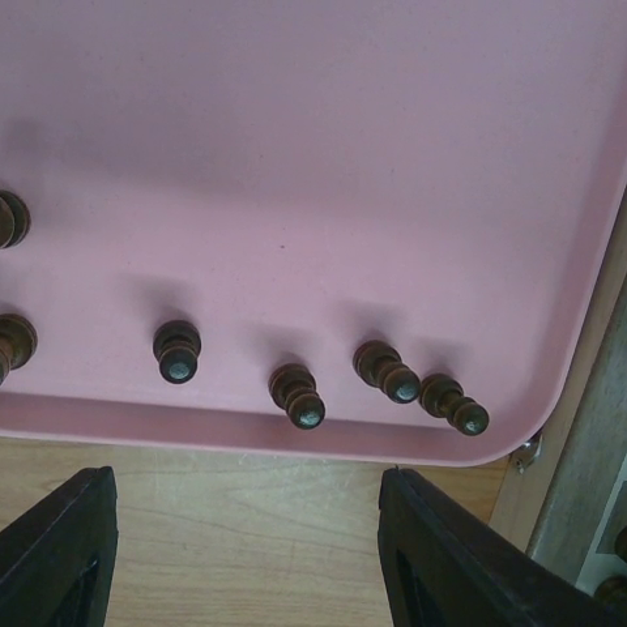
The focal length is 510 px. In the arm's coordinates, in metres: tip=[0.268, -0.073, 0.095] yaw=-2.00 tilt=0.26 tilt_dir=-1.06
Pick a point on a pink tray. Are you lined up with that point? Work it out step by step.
Pink tray: at (312, 176)
Where the gripper would land: (212, 365)
Error right in the image ≈ 0.032 m
Error up in the image ≈ 0.062 m
Image right, in the arm's axes = (cos(yaw), sin(yaw)) = (cos(-2.00), sin(-2.00)) = (-0.416, -0.909)
Image up, in the arm's axes = (-sin(yaw), cos(yaw)) = (0.909, -0.416)
Move = error right × image right + error up × image up = 0.032 × (-0.416, -0.909) + 0.062 × (0.909, -0.416) = (0.043, -0.055) m
Target = tip + move = (0.268, -0.073) + (0.043, -0.055) = (0.311, -0.128) m
Length of the move = √(0.043² + (-0.055)²) = 0.070 m
Lined up (within 0.02 m)? 0.070 ≥ 0.02, so no
